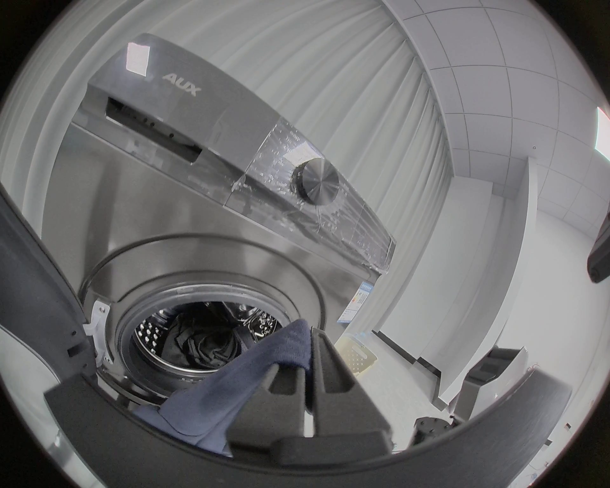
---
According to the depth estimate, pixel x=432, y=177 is 1.56 m from the camera.
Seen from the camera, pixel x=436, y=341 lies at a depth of 1.65 m.
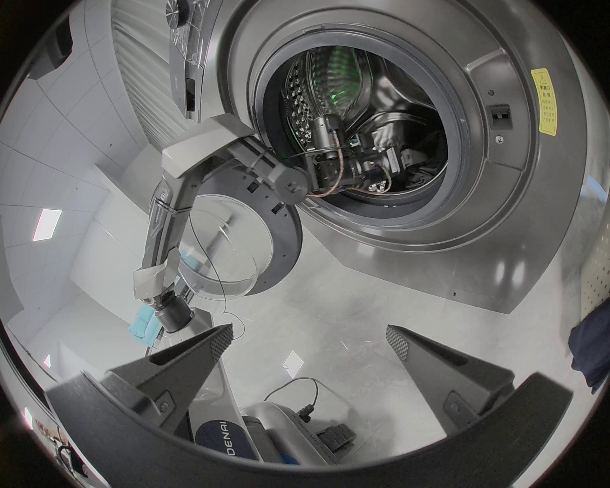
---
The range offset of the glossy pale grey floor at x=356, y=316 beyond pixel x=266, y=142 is 0.26 m.
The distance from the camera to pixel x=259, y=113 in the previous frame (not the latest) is 0.15 m.
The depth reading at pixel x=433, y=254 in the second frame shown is 0.26 m.
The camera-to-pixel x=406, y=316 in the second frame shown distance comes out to 0.42 m.
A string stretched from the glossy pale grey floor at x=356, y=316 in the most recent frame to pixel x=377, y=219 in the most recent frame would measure 0.39 m.
